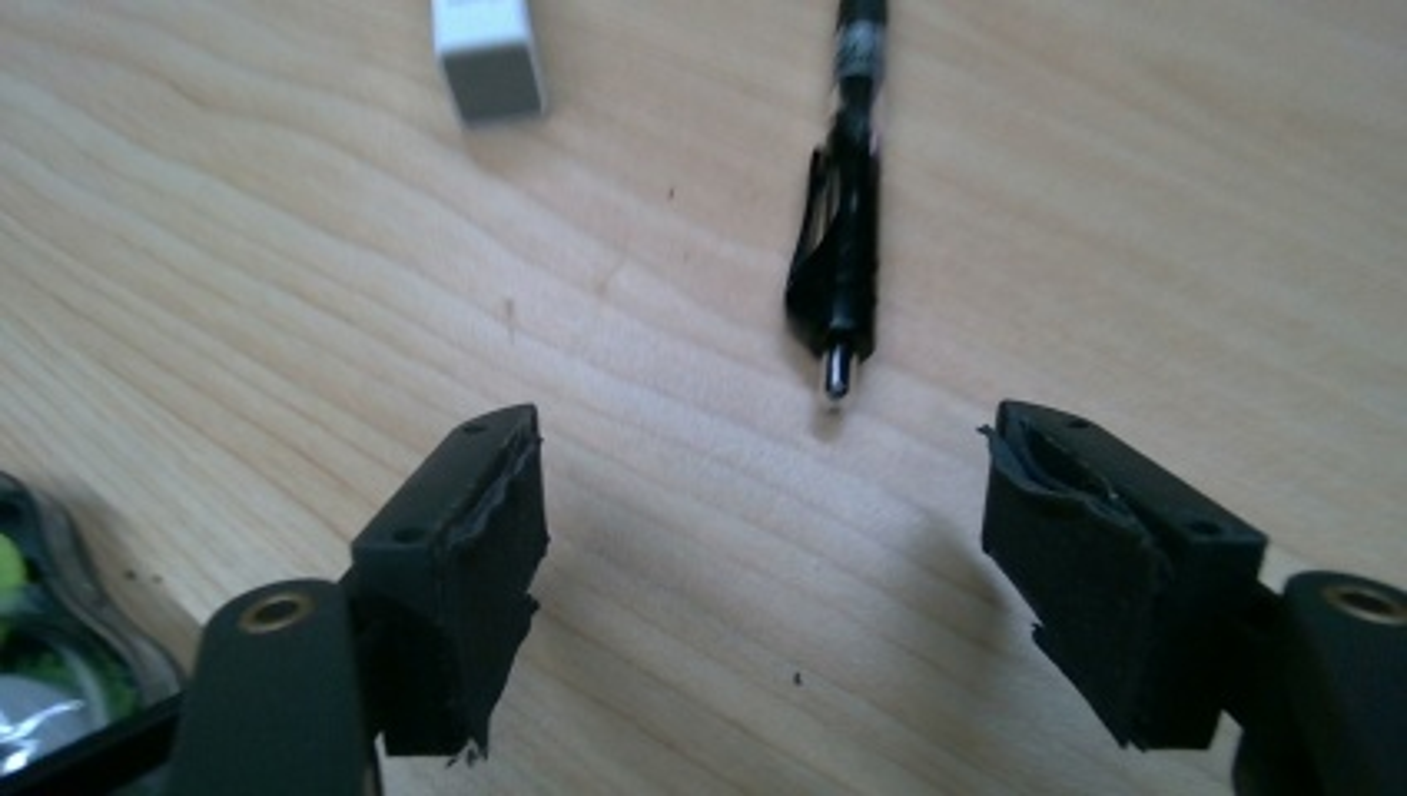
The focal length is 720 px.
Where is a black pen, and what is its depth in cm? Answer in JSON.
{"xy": [847, 250], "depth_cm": 12.8}
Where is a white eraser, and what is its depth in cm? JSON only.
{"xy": [486, 54], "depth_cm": 14.2}
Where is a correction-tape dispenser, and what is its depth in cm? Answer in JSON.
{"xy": [48, 664], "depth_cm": 9.0}
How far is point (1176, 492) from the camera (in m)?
0.068
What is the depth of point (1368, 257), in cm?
14.0
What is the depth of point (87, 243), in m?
0.142
